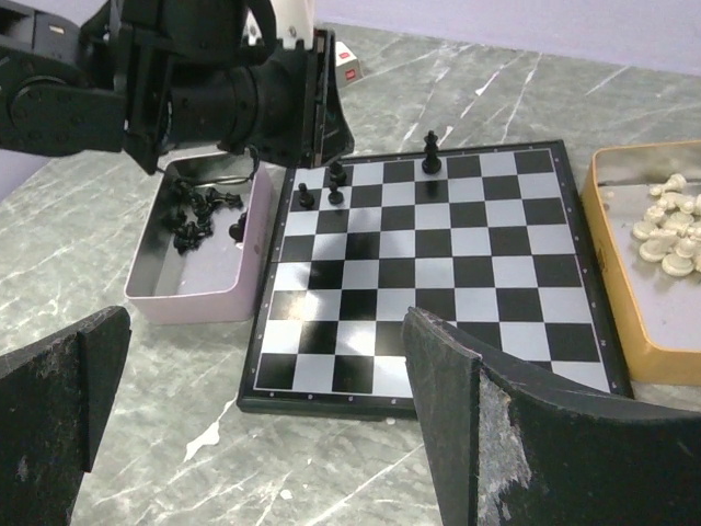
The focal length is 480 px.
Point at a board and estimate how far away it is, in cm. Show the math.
Position in the image: (459, 241)
Endpoints: (260, 297), (597, 270)
Size in the image = sqrt((597 - 260)^2 + (297 - 270)^2) = 338 px
Physical size ≈ 28.0 cm
Distance = focal length * physical size / size in the image = 480 * 28.0 / 338 = 39.8 cm
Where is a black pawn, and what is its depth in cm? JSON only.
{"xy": [336, 196], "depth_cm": 48.8}
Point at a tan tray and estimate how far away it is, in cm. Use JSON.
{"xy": [675, 312], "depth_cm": 35.3}
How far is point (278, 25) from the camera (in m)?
0.326
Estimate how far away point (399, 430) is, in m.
0.355
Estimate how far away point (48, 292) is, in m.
0.544
